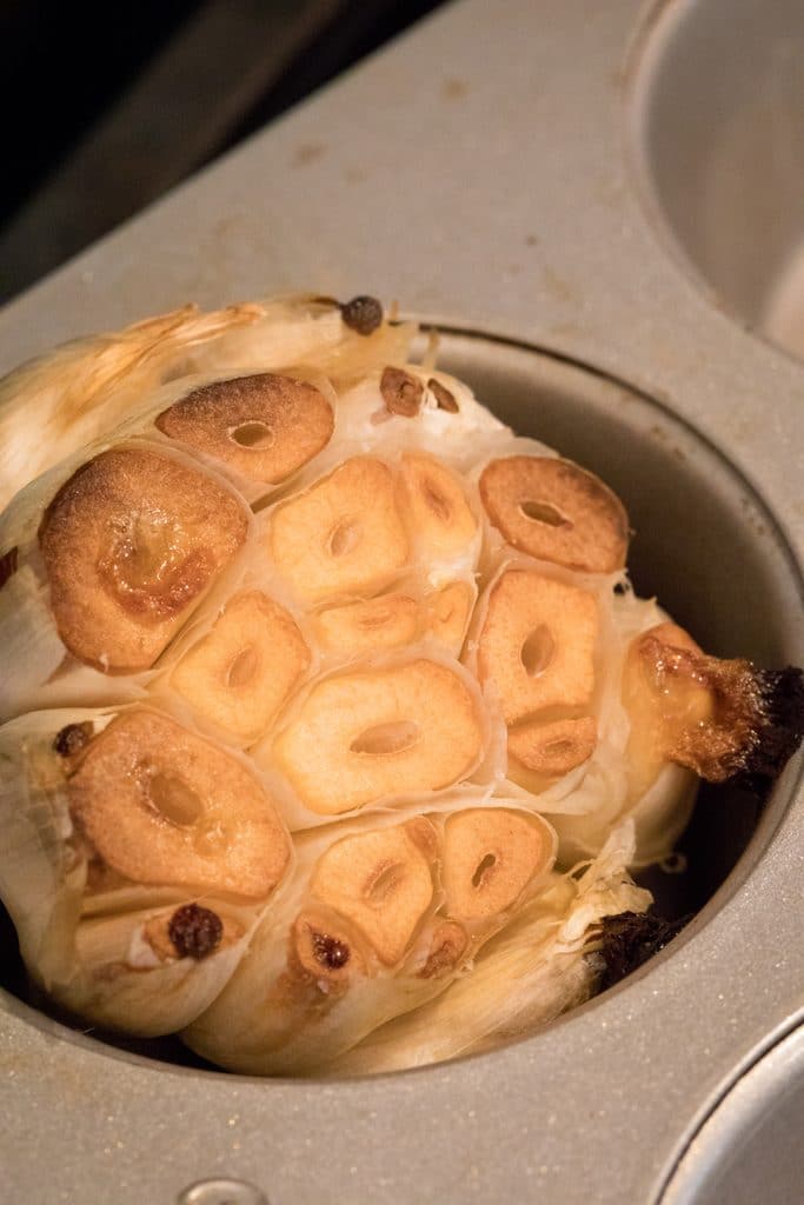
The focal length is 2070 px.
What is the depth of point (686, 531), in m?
0.22
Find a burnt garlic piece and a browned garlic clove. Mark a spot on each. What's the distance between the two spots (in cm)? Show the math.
Burnt garlic piece: pixel (632, 943), depth: about 17.7 cm
Browned garlic clove: pixel (133, 553), depth: about 17.1 cm
Offset across the image: about 5.3 cm
Depth offset = 17.7 - 17.1 = 0.6 cm
Total distance = sqrt(offset across the image^2 + depth offset^2) = sqrt(5.3^2 + 0.6^2) = 5.3 cm
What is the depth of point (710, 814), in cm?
21.1
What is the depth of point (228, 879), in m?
0.16
